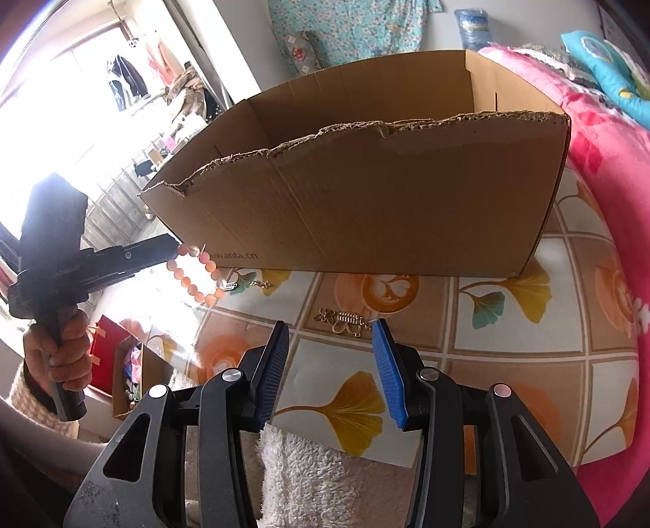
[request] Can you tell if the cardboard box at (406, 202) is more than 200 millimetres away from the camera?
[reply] No.
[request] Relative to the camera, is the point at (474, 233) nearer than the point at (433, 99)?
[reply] Yes.
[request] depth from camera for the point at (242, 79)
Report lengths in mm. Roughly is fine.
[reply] About 1331 millimetres.
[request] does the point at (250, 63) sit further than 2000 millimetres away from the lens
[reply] No.
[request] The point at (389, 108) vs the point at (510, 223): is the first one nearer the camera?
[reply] No.
